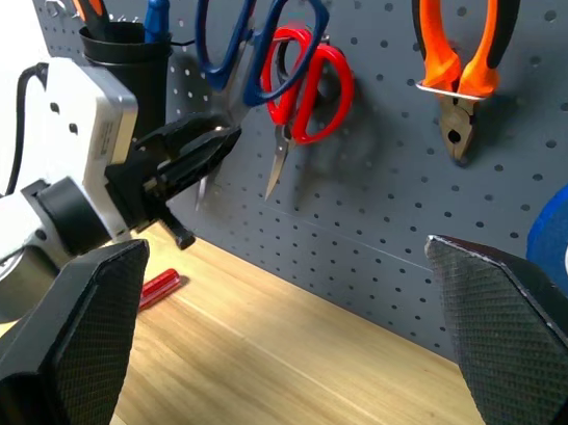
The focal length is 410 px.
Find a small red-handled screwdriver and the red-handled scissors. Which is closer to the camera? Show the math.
Small red-handled screwdriver: pixel (161, 286), depth ≈ 49.7 cm
Red-handled scissors: pixel (290, 120), depth ≈ 35.3 cm
Depths: 35.3 < 49.7
Closer: red-handled scissors
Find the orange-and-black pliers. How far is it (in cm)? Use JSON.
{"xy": [461, 87], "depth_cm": 25.8}
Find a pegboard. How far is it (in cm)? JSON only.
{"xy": [353, 210], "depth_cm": 40.8}
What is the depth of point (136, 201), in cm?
24.9
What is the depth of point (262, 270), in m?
0.510
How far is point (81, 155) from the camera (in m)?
0.213
